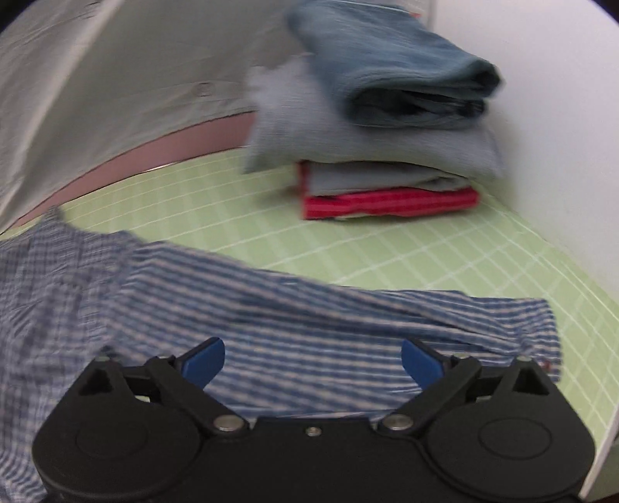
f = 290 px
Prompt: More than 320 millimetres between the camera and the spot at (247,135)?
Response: yep

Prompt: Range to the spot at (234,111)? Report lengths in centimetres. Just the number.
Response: 46.5

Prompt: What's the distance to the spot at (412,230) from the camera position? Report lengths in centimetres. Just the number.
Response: 33.2

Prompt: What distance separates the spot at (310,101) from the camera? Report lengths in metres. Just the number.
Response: 0.266

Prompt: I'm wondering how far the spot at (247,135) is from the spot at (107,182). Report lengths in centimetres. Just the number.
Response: 28.2

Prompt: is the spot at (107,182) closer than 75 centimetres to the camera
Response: yep

